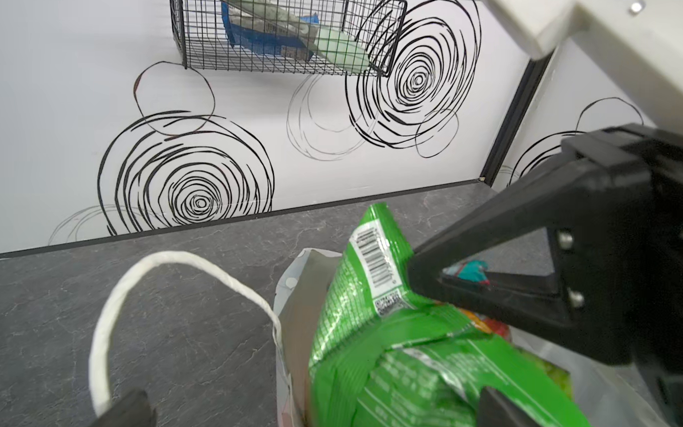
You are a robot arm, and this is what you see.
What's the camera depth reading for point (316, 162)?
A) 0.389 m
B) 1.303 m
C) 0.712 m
C
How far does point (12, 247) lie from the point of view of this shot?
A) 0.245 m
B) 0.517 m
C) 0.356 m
B
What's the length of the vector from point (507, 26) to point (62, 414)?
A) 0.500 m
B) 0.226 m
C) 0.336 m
A
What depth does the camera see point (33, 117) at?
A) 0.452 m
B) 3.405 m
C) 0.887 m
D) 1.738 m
A
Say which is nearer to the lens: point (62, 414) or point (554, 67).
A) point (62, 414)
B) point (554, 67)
A
